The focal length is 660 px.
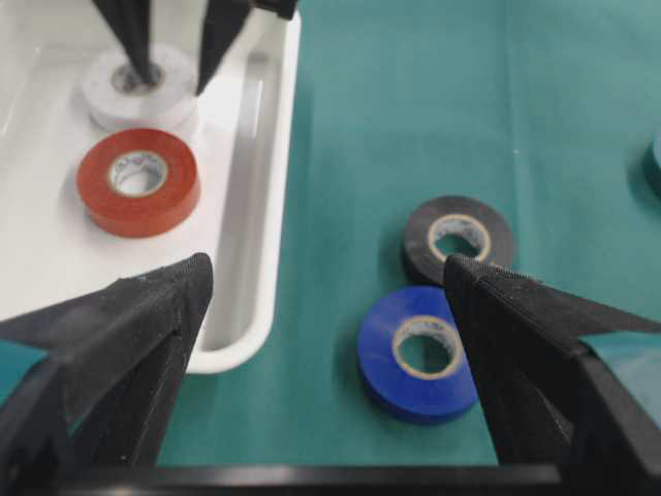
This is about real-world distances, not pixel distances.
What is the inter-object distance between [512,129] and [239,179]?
0.199 m

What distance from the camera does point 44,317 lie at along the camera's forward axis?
111mm

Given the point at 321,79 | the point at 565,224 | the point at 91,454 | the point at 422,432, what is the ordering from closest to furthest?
the point at 91,454 < the point at 422,432 < the point at 565,224 < the point at 321,79

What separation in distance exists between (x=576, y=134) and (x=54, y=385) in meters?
0.450

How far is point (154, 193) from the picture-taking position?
1.333ft

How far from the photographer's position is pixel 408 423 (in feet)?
1.162

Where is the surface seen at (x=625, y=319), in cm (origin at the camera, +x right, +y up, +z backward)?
(5.1, -1.3, -11.1)

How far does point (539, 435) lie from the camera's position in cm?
12.5

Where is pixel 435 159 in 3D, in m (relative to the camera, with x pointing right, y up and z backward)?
(0.079, 0.058, -0.454)

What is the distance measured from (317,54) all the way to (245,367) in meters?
0.260

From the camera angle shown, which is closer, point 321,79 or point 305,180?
point 305,180

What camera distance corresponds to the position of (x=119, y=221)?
39.7 centimetres

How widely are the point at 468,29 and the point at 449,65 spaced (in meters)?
0.047

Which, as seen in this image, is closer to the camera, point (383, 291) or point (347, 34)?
point (383, 291)

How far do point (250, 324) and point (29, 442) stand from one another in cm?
25.3

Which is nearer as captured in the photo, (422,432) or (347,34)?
(422,432)

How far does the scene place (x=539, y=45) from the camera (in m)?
0.519

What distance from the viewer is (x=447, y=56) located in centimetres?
51.1

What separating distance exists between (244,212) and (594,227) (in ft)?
0.747

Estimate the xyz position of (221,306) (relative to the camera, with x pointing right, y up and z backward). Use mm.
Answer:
(-59, -37, -389)

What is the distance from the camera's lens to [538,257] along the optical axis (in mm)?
413

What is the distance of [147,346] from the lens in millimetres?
123

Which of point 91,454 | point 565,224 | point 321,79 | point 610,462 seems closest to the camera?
point 610,462
